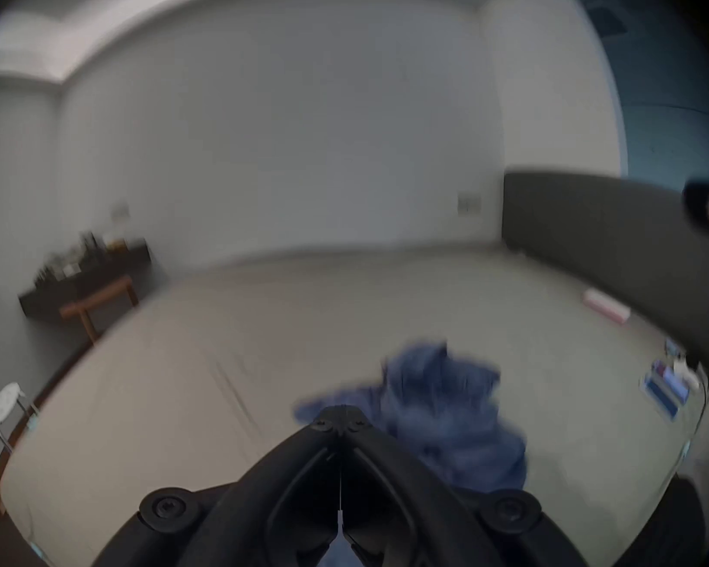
Operator: Let me know the depth of point <412, 137>.
Robot: About 120.6cm from the camera.
Operator: Work out how far point <182, 192> is from the camera's viewpoint.
Robot: Roughly 110.9cm from the viewpoint.
Operator: Judging from the image, how far is point <321, 242> from point <412, 137>?
Robot: They're about 79.0cm apart.
Operator: Which one is closer up, point <186, 271> or point <139, 394>?
Robot: It looks like point <139, 394> is nearer.
